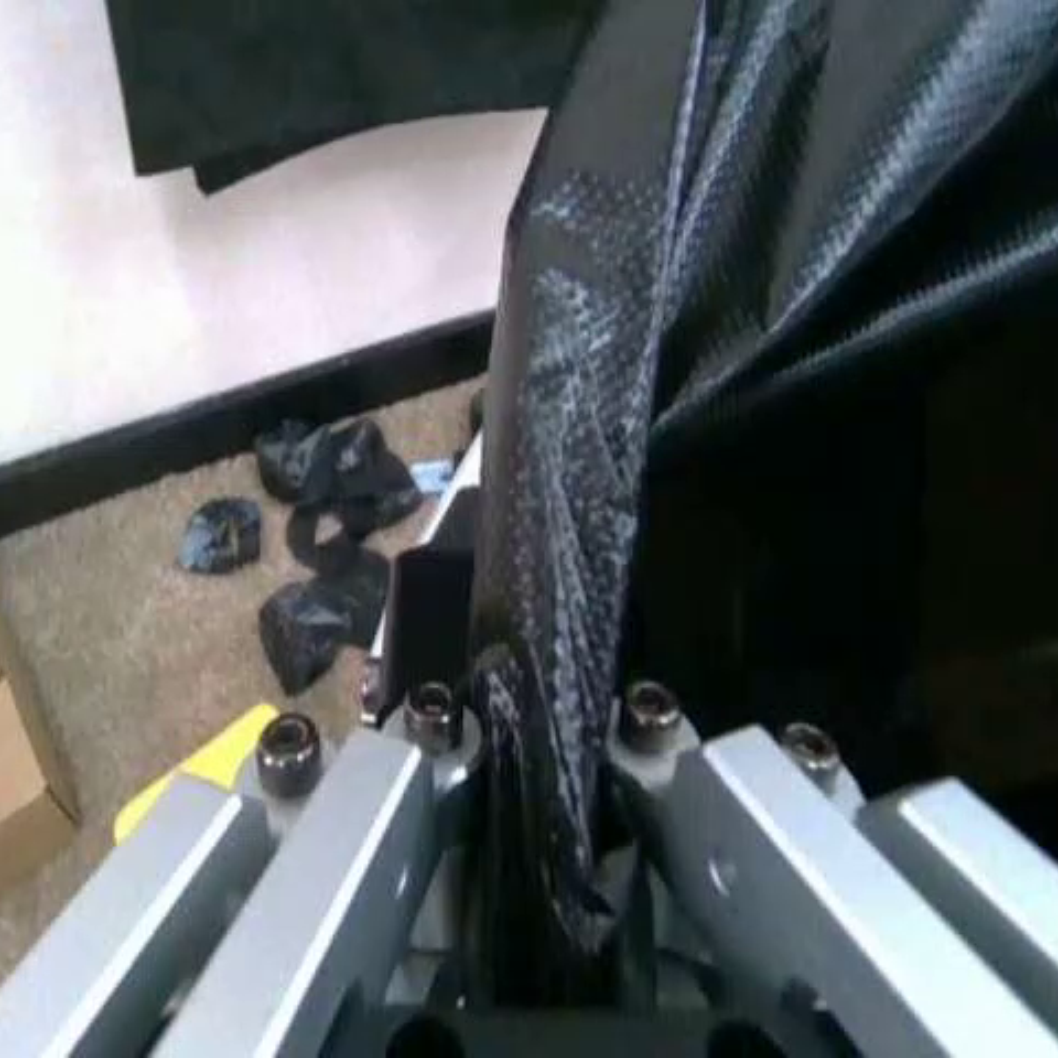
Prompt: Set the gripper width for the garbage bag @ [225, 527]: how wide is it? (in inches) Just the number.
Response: 2.2

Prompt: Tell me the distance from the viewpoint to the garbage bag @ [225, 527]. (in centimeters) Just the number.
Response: 56.1

